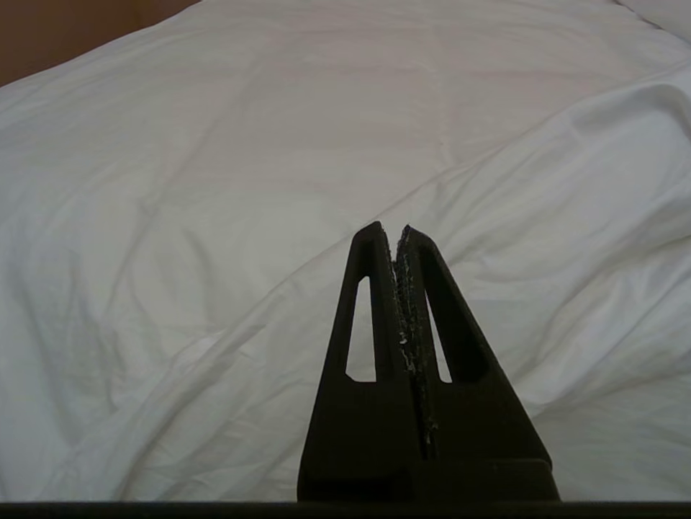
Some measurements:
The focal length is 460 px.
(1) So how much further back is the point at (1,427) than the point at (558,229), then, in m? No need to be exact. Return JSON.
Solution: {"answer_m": 0.14}
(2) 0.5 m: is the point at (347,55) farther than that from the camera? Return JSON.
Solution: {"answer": true}
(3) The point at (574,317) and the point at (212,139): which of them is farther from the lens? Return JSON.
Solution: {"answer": "point at (212,139)"}
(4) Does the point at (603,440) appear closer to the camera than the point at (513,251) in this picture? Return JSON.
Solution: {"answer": false}
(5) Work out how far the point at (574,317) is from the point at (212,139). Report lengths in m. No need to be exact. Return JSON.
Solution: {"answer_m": 0.44}
